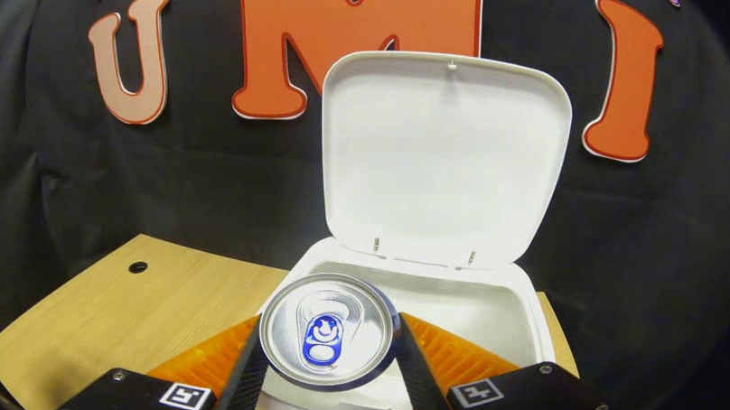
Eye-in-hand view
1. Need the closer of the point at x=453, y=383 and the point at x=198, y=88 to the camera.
the point at x=453, y=383
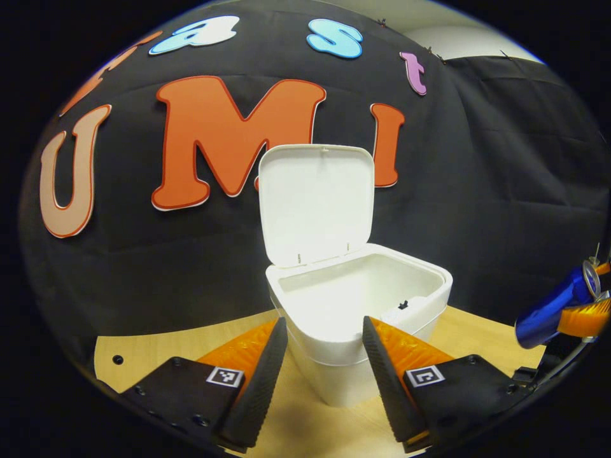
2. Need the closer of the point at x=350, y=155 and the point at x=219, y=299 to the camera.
the point at x=350, y=155
